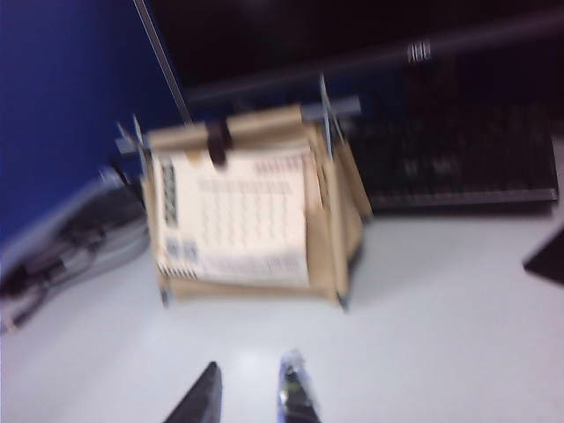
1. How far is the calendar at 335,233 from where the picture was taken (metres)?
approximately 0.317 m
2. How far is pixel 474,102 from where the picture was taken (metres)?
approximately 0.491 m
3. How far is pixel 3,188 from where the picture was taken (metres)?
approximately 0.545 m
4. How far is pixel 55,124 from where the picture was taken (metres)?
approximately 0.599 m
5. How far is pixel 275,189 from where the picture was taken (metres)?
approximately 0.334 m
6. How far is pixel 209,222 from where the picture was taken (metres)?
approximately 0.370 m
